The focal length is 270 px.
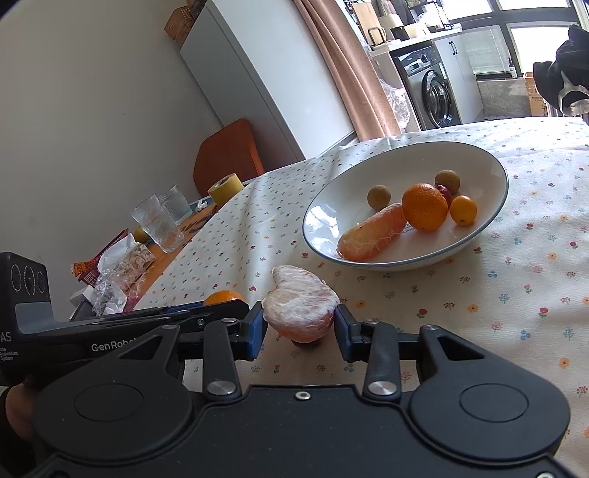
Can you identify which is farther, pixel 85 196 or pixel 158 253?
pixel 85 196

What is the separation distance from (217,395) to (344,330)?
0.062m

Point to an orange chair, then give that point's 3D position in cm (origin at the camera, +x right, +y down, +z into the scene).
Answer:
[228,154], at (-34.4, -41.4, 121.1)

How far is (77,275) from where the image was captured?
62.4cm

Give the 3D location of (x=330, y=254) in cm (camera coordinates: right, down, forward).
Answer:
(2.3, 0.9, 22.5)

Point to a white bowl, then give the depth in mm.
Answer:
(490,162), 209 mm

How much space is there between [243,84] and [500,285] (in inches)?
45.06

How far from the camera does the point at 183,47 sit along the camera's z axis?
3.448 ft

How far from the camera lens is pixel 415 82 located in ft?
4.476

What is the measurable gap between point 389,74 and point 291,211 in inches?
54.19

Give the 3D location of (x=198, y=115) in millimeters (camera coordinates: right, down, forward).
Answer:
(-555, -688, 1291)

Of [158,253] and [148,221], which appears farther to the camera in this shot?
[158,253]

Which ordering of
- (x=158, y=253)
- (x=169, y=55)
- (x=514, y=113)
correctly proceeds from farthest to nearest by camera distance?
(x=514, y=113)
(x=169, y=55)
(x=158, y=253)

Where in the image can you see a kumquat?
[463,210]

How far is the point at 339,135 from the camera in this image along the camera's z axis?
116.0cm

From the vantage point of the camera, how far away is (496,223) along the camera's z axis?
198 millimetres

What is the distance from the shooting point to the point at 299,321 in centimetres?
12.4

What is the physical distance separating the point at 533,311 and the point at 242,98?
1.240 meters

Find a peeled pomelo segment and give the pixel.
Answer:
(300, 305)

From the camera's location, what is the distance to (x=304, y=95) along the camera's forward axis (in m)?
1.026

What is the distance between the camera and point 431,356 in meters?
0.068
